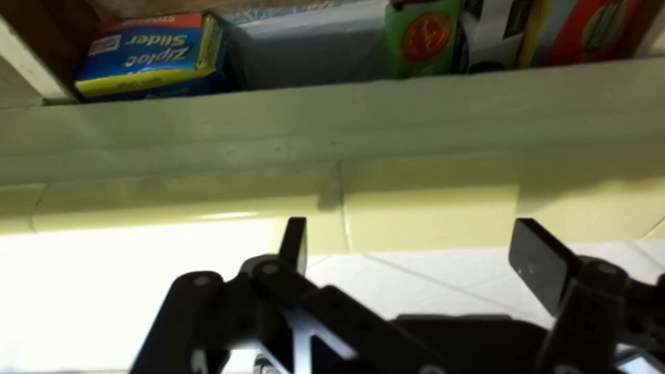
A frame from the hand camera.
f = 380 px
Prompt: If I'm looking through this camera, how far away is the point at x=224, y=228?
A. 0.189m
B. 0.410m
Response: A

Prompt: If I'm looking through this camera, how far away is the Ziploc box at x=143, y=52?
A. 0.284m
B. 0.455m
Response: A

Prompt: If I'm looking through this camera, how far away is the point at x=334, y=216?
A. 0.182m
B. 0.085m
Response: A

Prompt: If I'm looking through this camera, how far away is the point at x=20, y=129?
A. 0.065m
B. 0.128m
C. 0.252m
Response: C

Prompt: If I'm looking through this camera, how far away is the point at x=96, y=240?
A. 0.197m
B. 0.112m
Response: A

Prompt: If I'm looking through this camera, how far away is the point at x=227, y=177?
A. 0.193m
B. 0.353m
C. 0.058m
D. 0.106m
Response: A

